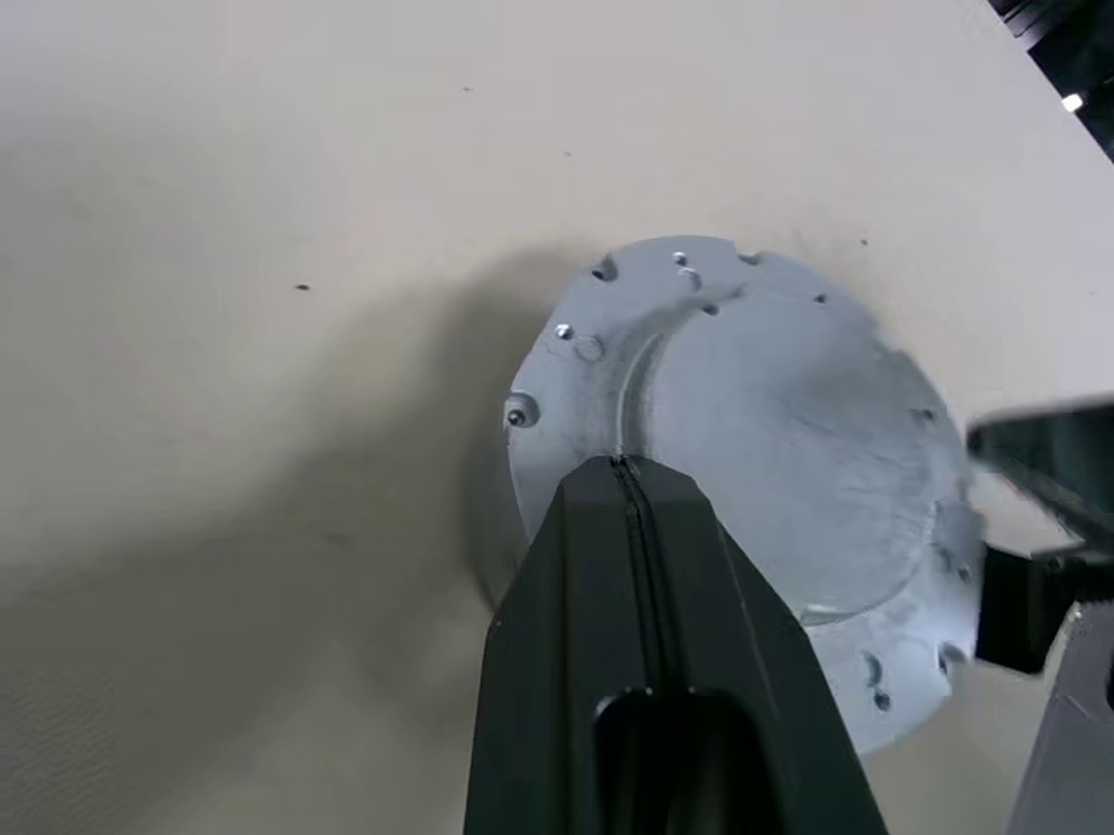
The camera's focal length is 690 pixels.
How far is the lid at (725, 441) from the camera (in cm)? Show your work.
True size ≈ 9.1 cm
Endpoints: (544, 329), (977, 599)
Apparent size = √((977 − 544)² + (599 − 329)²) = 510 px
Depth = focal length × true size / apparent size = 690 × 9.1 / 510 = 12.3 cm
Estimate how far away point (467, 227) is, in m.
0.146
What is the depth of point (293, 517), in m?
0.107
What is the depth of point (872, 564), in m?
0.115
